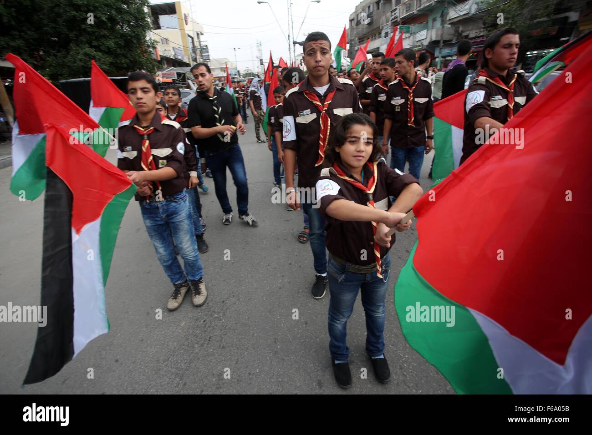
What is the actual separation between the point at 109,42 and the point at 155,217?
14755mm

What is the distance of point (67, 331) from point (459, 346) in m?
2.13

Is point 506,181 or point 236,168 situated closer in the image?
point 506,181

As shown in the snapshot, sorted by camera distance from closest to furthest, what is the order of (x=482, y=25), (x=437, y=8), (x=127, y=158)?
(x=127, y=158), (x=482, y=25), (x=437, y=8)

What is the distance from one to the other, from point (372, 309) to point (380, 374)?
0.48 meters

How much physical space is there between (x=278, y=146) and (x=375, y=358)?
134 inches

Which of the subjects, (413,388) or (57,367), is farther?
(413,388)

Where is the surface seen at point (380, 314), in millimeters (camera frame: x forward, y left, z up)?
(2025, -570, -650)

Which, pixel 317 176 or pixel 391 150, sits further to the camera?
pixel 391 150

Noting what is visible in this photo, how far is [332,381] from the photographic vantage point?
212 centimetres

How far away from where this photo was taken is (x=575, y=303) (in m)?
1.20

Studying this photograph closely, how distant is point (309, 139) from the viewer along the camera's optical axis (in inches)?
106

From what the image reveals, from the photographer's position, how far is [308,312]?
2.81 metres

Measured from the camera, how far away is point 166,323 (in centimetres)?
282

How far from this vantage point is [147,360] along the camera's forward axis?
7.88 ft

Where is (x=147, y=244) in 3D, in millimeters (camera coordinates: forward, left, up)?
(4383, 2161, -394)

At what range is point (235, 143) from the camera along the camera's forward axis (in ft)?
14.0

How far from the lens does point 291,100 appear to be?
8.77 feet

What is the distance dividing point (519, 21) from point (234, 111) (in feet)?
64.2

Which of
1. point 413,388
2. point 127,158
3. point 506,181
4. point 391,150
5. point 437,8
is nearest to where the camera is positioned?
point 506,181

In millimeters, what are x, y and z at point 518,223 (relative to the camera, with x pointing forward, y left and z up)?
(1273, -939, -24)

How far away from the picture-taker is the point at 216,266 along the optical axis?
146 inches

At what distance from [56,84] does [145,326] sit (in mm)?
14866
